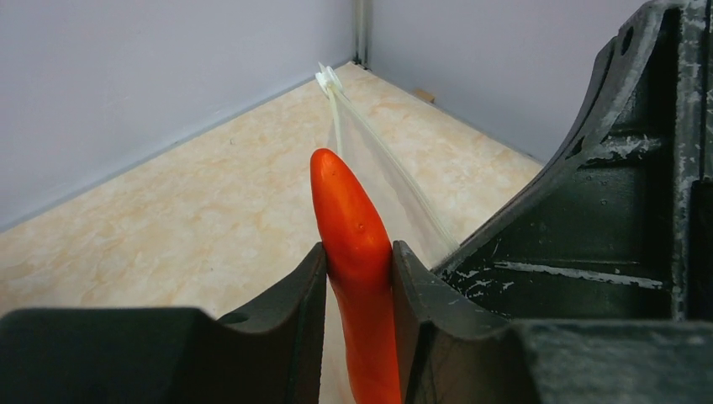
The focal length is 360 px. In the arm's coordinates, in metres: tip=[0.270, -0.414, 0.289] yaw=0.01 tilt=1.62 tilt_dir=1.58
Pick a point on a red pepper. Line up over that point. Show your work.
Red pepper: pixel (352, 231)
Spot straight below the gripper: (362, 249)
Offset right in the image ≈ -0.003 m
Offset up in the image ≈ -0.006 m, ignoring height (the point only appears above the landing spot because of the viewpoint)
Image right, in the arm's axes = (cos(yaw), sin(yaw)) = (cos(0.01), sin(0.01)) = (1.000, 0.010)
Image up, in the arm's axes = (-sin(yaw), cos(yaw)) = (-0.010, 1.000)
Move = offset right × image right + offset up × image up = -0.003 × (1.000, 0.010) + (-0.006) × (-0.010, 1.000) = (-0.003, -0.006) m
Goal = tip + move = (0.270, -0.414) + (-0.003, -0.006) = (0.267, -0.420) m
Distance to move = √((-0.003)² + (-0.006)²) = 0.007 m
Already lined up (within 0.02 m)? 0.007 < 0.02, so yes
